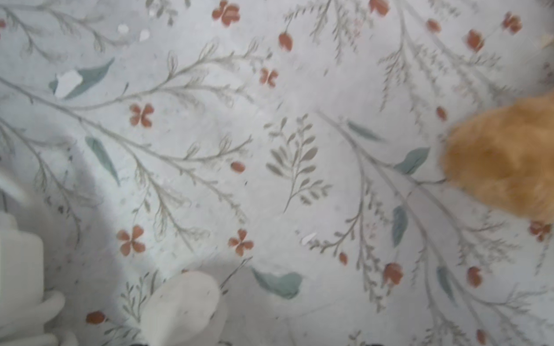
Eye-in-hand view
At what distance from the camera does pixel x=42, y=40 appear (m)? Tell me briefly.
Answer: Roughly 0.157 m.
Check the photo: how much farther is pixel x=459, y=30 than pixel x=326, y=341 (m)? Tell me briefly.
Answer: About 0.077 m further away.
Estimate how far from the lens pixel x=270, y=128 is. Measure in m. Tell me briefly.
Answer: Roughly 0.176 m.
